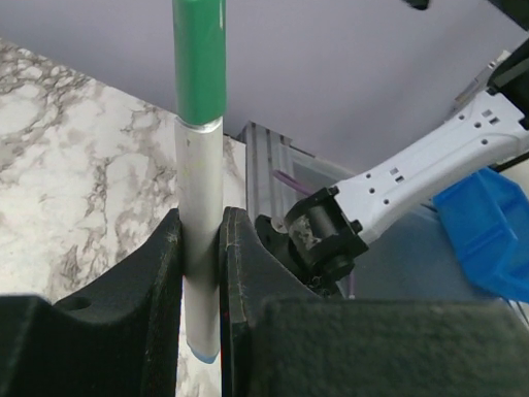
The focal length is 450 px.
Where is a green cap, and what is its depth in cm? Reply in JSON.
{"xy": [198, 56], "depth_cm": 10.4}
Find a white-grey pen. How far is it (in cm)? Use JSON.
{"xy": [200, 210], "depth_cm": 12.3}
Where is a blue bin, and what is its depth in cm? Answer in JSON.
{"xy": [507, 234], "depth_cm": 73.3}
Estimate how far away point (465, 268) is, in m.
0.791
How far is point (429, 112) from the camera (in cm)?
76.3
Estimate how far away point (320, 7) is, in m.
0.645
